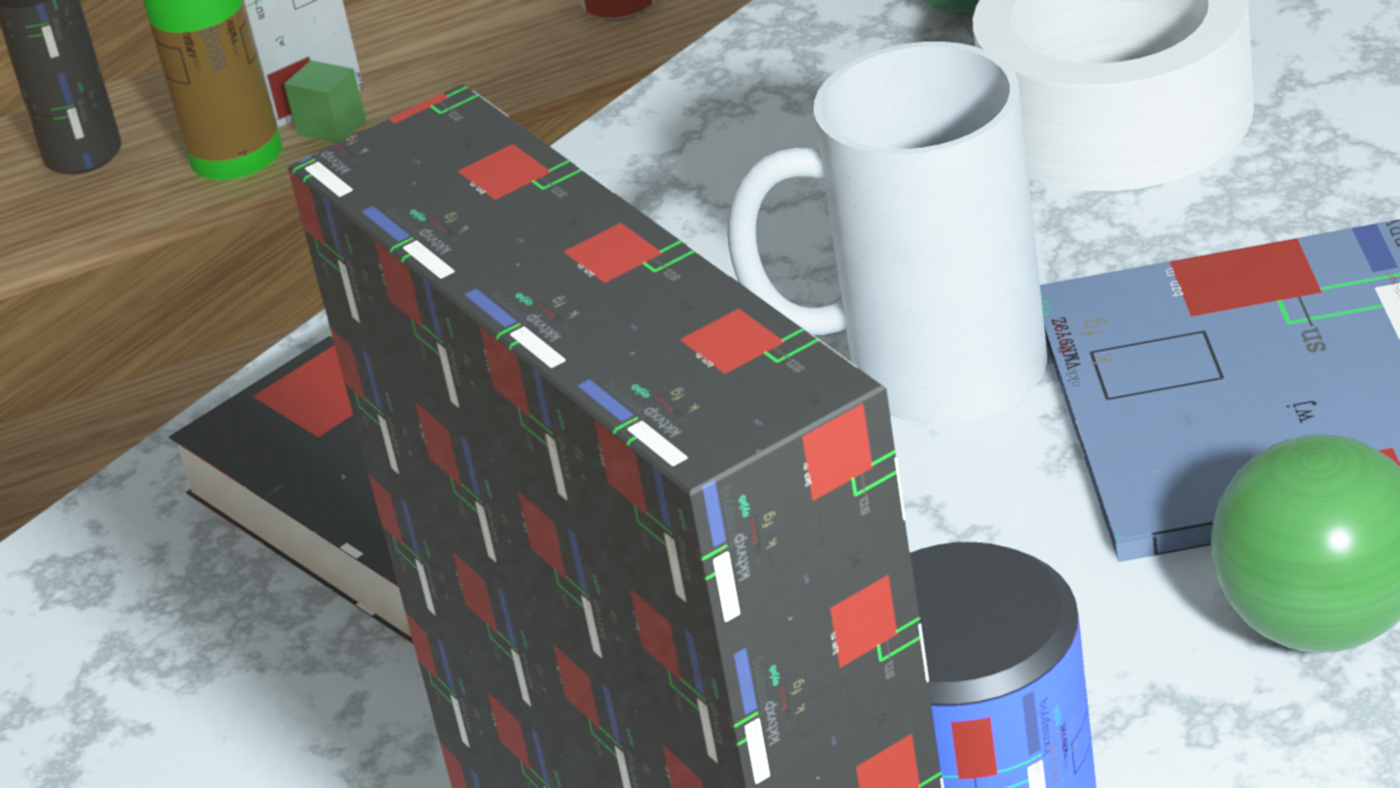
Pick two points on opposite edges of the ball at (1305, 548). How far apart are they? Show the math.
Real size: about 6.7 cm
Opposite edges: (1305, 435), (1305, 651)
Apparent size = 651 - 435 = 216 px
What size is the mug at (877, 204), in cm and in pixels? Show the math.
Real size: about 12.8 cm
Opposite edges: (862, 56), (900, 418)
Apparent size = sqrt((900 - 862)^2 + (418 - 56)^2) = 364 px
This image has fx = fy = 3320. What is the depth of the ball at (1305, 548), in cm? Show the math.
Distance from the camera = focal length * real size / apparent size = 3320 * 6.7 / 216 = 103.0 cm
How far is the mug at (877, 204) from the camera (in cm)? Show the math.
Distance from the camera = focal length * real size / apparent size = 3320 * 12.8 / 364 = 116.7 cm
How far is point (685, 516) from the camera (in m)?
0.742
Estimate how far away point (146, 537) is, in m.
1.186
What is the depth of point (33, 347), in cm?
245.7
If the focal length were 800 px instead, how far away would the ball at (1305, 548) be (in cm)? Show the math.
Distance from the camera = focal length * real size / apparent size = 800 * 6.7 / 216 = 24.8 cm
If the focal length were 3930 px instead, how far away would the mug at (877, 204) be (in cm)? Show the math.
Distance from the camera = focal length * real size / apparent size = 3930 * 12.8 / 364 = 138.2 cm
